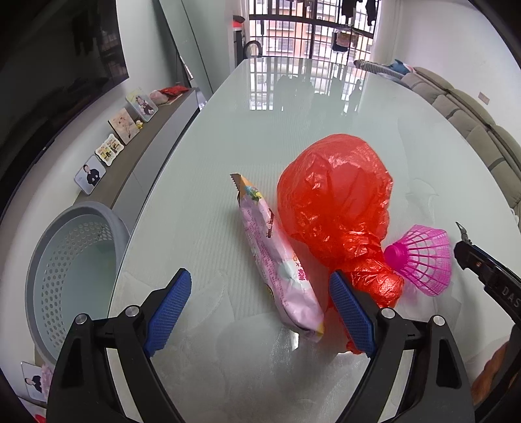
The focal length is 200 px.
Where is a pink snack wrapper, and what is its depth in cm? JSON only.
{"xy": [277, 257], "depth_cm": 12.7}
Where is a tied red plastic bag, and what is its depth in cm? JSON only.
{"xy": [335, 205], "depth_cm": 11.0}
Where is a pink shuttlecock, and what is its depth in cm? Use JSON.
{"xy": [423, 257], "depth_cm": 11.0}
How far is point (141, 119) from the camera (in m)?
1.011
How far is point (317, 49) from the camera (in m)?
2.617
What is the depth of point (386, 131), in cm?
30.4
